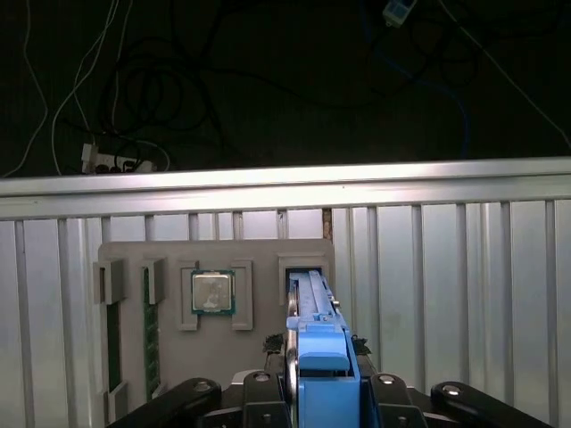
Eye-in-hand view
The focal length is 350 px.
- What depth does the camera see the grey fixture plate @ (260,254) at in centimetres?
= 30.6
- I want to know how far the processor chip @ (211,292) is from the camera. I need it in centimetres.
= 29.4
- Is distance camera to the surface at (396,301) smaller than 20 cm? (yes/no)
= no
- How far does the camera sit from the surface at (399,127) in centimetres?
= 112.2
